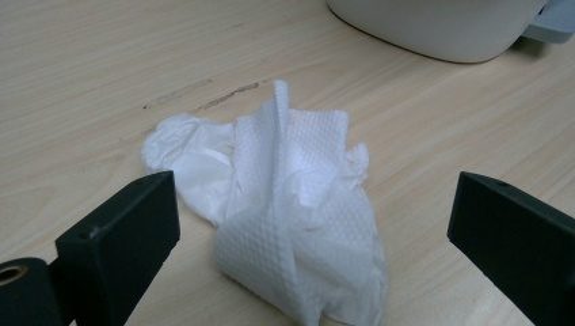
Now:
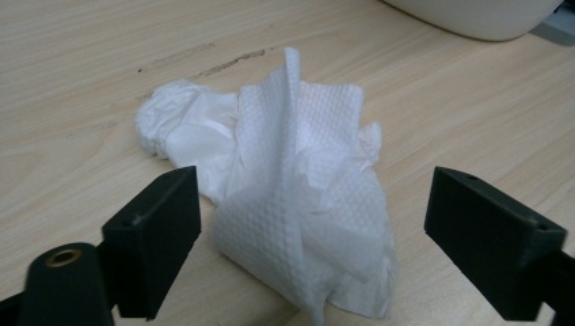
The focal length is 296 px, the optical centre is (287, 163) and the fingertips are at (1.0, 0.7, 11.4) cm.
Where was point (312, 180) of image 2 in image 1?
[303, 199]
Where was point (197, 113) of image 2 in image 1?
[197, 143]
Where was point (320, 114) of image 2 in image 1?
[310, 139]
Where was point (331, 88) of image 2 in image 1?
[319, 115]
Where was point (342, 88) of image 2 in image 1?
[329, 114]
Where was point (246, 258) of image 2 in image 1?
[244, 275]
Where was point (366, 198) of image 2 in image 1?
[355, 214]
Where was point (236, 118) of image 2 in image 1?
[233, 146]
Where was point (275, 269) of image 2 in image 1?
[271, 283]
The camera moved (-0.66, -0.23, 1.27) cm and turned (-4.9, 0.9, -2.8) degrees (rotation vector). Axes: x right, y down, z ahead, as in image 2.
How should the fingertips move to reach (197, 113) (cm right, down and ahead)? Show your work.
Same point in image 1: (197, 143)
Lens distortion: small
Corrected for the turn = (197, 143) rotated by (4.9, -0.9, 2.8) degrees = (193, 113)
Shift in x = 193 − 197 = -4 px, too small to triangulate
Estimated depth ≈ 16.3 cm
Right of the camera = (x − centre x) × depth ÷ focal length = (197 − 287) × 16.3 ÷ 296 = -5.0 cm
Down from the camera = (y − centre y) × depth ÷ focal length = (113 − 163) × 16.3 ÷ 296 = -2.8 cm
From the fingertips = (right, down, depth) − fingertips = (-5.0, -2.8, 16.3) − (1.0, 0.7, 11.4) = (-6.0, -3.5, 4.9) cm
Between the fingers? no
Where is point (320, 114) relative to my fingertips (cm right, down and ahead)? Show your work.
Same point in image 1: (310, 139)
Lens distortion: small
Corrected for the turn = (310, 139) rotated by (4.9, -0.9, 2.8) degrees = (307, 114)
Shift in x = 307 − 320 = -13 px
Pixels from centre = 307 − 287 = 20 px
Depth = (focal length × move right − pixels from centre × move ahead) ÷ shift = (296 × (-0.66) − 20 × 1.27) ÷ (-13) = (-195.36 − 25.4) ÷ (-13) = -220.76 ÷ (-13) = 17.0 cm
Right of the camera = (x − centre x) × depth ÷ focal length = (320 − 287) × 17.0 ÷ 296 = 1.9 cm
Down from the camera = (y − centre y) × depth ÷ focal length = (114 − 163) × 17.0 ÷ 296 = -2.8 cm
From the fingertips = (right, down, depth) − fingertips = (1.9, -2.8, 17.0) − (1.0, 0.7, 11.4) = (0.9, -3.5, 5.6) cm
Between the fingers? no
